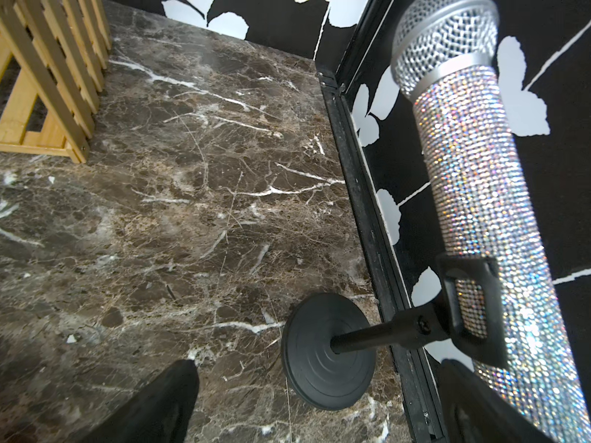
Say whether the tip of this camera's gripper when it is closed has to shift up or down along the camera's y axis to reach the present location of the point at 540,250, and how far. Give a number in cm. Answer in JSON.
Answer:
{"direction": "up", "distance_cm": 4.1}

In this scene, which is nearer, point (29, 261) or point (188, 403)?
point (188, 403)

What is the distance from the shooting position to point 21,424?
0.643ft

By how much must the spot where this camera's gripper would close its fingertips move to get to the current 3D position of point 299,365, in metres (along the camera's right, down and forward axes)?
(-0.003, 0.084, 0.157)

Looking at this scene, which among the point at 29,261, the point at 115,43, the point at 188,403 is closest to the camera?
the point at 188,403

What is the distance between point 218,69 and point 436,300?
460 millimetres

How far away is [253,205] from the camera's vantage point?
1.109ft

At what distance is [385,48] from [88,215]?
20.69 inches

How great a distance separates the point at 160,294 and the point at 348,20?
0.559m

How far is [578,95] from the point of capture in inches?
8.46

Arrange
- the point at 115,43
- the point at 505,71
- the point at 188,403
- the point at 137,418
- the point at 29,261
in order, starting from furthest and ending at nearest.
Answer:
the point at 115,43 > the point at 505,71 > the point at 29,261 > the point at 188,403 > the point at 137,418

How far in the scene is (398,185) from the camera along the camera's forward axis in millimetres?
431

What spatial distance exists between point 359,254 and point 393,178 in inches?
6.74

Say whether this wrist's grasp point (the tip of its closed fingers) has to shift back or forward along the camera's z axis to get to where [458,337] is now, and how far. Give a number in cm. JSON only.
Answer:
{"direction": "forward", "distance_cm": 2.6}

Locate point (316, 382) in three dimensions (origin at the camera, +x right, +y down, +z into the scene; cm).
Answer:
(2.2, 15.3, 24.8)

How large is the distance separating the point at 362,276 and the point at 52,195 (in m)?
0.361

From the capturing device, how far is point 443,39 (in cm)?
11.2

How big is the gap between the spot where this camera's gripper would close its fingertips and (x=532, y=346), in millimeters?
93

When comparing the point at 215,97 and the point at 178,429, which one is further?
the point at 215,97

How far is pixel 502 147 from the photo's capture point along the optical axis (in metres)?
0.107

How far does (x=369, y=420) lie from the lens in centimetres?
26.1

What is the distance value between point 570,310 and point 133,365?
41.2 cm

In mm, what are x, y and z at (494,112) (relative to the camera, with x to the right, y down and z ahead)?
(92, -47, 109)

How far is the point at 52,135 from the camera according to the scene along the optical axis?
0.280 m

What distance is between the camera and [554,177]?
23.1 centimetres

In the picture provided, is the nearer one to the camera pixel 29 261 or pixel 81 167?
pixel 29 261

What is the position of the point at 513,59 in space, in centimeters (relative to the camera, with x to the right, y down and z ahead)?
(24.7, -17.1, 26.6)
